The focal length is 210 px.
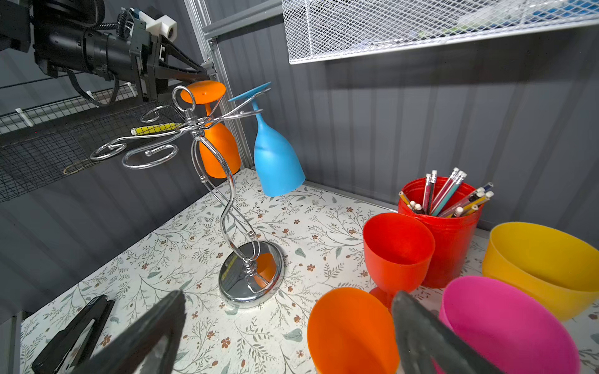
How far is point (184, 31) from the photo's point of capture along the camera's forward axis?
66.1cm

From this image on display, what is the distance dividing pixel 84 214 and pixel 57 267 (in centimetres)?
14.0

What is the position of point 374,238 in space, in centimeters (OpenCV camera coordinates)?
(12.7, 7.8, 31.0)

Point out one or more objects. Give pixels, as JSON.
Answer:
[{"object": "chrome wine glass rack", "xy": [226, 200]}, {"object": "orange wine glass", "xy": [217, 145]}]

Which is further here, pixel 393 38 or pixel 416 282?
pixel 393 38

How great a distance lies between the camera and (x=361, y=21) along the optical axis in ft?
1.03

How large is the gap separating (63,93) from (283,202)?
23.43 inches

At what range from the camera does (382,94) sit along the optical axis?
458 mm

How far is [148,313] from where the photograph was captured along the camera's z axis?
0.248 ft

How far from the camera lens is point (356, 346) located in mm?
250

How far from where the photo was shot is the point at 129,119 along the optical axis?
0.59 meters

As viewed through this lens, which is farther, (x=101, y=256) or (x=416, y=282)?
(x=101, y=256)

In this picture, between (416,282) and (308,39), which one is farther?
(308,39)

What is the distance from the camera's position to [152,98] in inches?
13.47

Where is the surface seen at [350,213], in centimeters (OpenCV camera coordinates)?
(16.2, 7.8, 55.6)

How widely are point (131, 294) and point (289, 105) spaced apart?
2.011ft

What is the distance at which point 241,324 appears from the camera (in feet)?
1.27

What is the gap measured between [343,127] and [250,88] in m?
0.35
